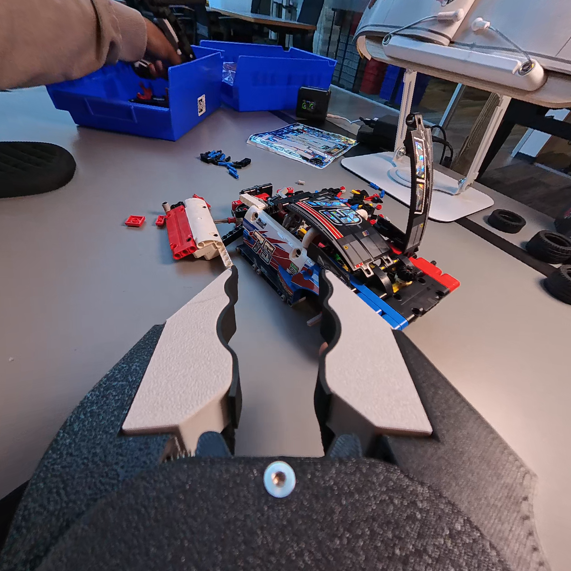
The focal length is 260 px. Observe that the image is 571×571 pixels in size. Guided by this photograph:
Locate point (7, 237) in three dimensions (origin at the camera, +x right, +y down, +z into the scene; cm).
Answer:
(-27.6, -4.6, 25.6)

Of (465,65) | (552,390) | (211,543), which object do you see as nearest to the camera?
(211,543)

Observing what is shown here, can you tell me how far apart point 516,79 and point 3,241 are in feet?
1.758

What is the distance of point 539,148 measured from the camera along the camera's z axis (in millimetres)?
2819

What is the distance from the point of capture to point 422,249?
0.326m

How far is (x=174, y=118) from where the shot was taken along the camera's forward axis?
447 millimetres

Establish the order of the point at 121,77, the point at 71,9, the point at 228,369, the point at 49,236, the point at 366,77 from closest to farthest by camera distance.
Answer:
the point at 228,369, the point at 49,236, the point at 71,9, the point at 121,77, the point at 366,77

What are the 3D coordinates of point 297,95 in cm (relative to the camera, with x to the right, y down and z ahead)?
(2.8, -48.5, 69.5)

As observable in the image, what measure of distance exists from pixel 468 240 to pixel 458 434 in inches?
14.36

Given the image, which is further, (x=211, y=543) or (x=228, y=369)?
(x=228, y=369)

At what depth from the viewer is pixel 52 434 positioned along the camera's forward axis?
14.7cm

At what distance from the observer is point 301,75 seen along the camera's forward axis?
662 mm

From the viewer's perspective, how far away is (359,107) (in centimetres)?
385.5

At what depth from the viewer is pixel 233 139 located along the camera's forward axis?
51.6 centimetres

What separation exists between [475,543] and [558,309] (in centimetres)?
34.2

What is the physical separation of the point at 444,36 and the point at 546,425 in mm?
419

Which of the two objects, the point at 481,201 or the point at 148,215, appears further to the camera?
the point at 481,201

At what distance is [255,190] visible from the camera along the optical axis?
1.028 feet

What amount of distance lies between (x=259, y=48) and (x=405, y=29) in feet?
1.850

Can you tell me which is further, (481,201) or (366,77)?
(366,77)

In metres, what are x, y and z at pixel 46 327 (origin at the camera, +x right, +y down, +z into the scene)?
(-0.181, 0.033, 0.194)

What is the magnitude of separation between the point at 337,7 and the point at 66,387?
20.514ft

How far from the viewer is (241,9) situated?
11.698 ft
